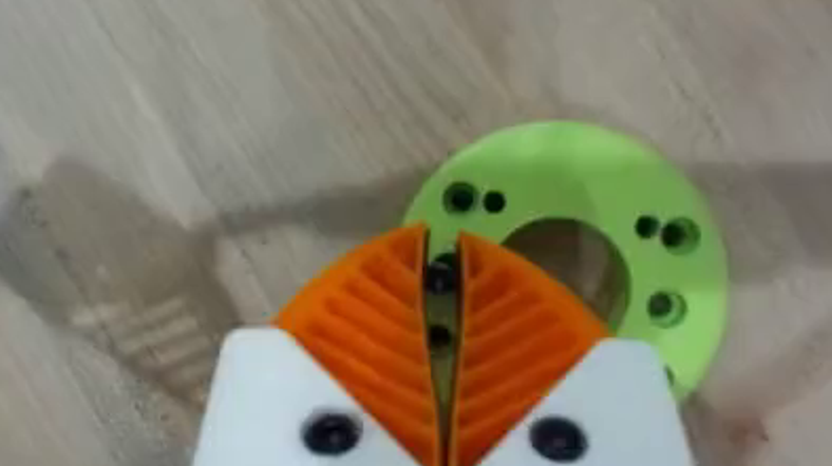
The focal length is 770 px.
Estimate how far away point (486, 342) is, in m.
0.140
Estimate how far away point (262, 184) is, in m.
0.221
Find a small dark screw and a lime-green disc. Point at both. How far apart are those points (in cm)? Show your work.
Small dark screw: pixel (556, 433), depth: about 12.1 cm
Lime-green disc: pixel (552, 169), depth: about 21.4 cm
Difference in the image plane: about 5.2 cm
Depth difference = 21.4 - 12.1 = 9.3 cm
Total distance = sqrt(difference in the image plane^2 + depth difference^2) = sqrt(5.2^2 + 9.3^2) = 10.7 cm
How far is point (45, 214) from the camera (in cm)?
22.5
